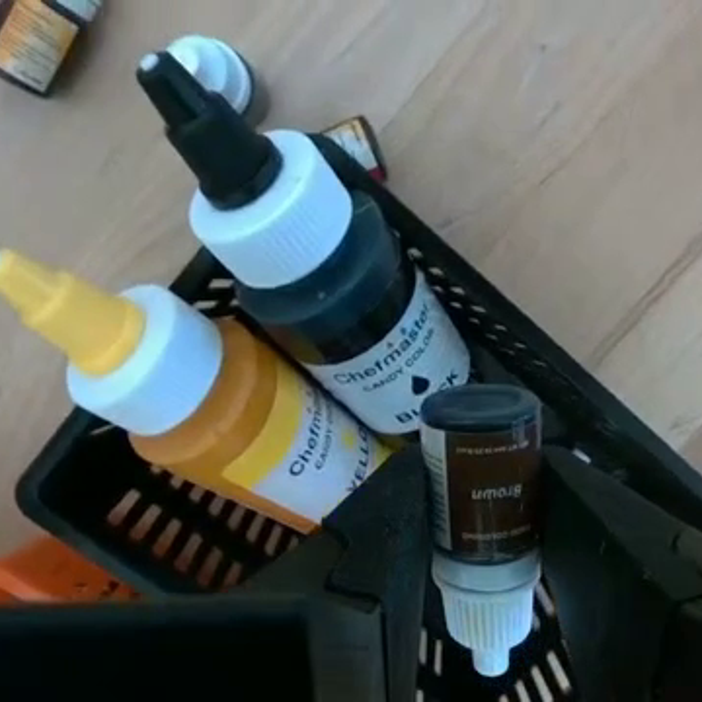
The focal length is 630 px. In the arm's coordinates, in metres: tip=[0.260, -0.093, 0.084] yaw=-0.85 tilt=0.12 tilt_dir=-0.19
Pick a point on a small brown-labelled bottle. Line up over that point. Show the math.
Small brown-labelled bottle: pixel (482, 486)
Spot straight below the gripper: (479, 467)
Error right in the picture ~ -0.003 m
Error up in the picture ~ 0.007 m (measured in the arm's xy plane; from this camera angle, the point appears below the landing spot)
Picture right, in the arm's axes = (cos(yaw), sin(yaw)) = (cos(-0.85), sin(-0.85)) = (0.660, -0.751)
Picture up, in the arm's axes = (-sin(yaw), cos(yaw)) = (0.751, 0.660)
Move = error right * picture right + error up * picture up = -0.003 * (0.660, -0.751) + 0.007 * (0.751, 0.660) = (0.003, 0.007) m
Target = tip + move = (0.260, -0.093) + (0.003, 0.007) = (0.263, -0.086) m
Distance to move = sqrt(0.003**2 + 0.007**2) = 0.008 m
Lined up to begin with (within 0.02 m)? 0.008 < 0.02, so yes
